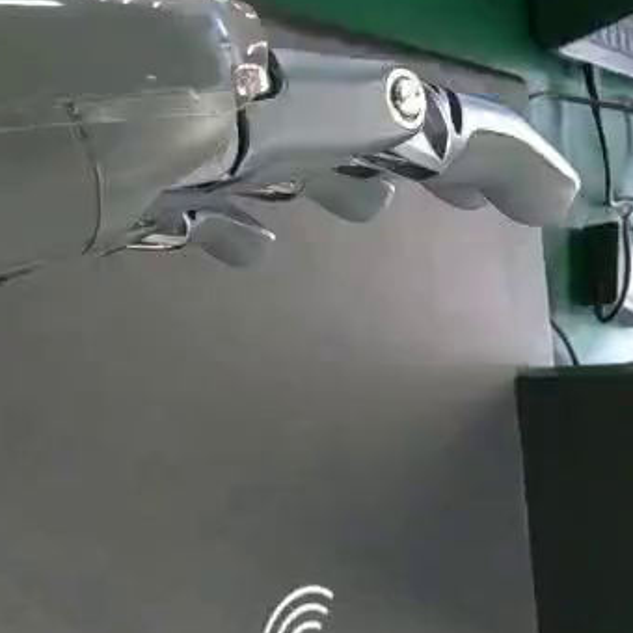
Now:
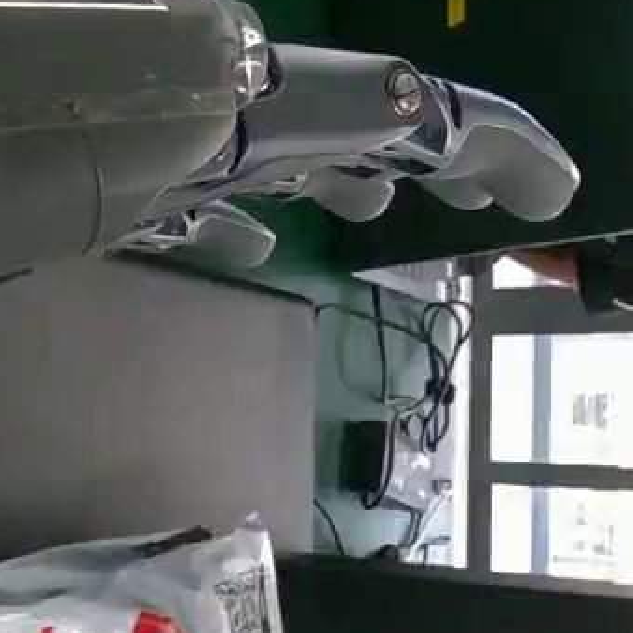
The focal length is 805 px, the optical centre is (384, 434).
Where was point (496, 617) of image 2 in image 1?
out of view
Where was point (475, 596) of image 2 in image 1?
out of view
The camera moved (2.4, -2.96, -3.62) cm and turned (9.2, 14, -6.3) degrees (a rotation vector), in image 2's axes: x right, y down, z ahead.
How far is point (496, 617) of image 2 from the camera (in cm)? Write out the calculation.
Same point in image 1: out of view, so can't triangulate
Depth by eye ≈ 34.9 cm
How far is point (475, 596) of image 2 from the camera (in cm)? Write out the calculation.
Same point in image 1: out of view, so can't triangulate
Depth by eye ≈ 35.3 cm
